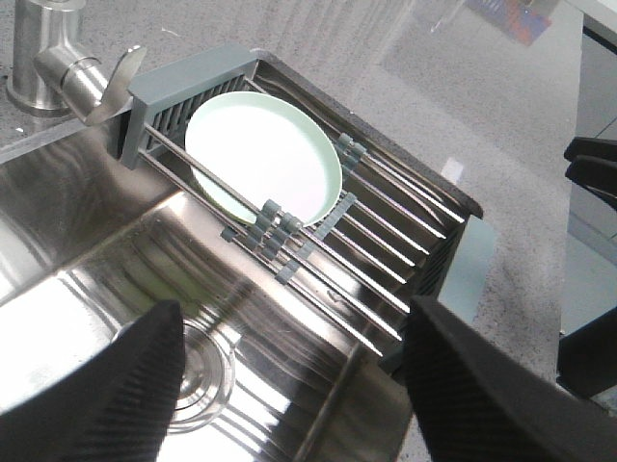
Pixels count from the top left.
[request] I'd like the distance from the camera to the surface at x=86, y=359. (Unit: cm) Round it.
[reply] Around 48 cm
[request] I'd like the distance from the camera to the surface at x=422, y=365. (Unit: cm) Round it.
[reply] Around 11 cm
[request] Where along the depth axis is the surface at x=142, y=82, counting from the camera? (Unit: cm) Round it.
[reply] Around 47 cm
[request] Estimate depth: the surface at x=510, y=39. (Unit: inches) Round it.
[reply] Around 44 in
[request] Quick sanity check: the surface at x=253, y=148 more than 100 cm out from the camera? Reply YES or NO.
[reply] NO
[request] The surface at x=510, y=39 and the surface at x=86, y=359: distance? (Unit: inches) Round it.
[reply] Around 43 in
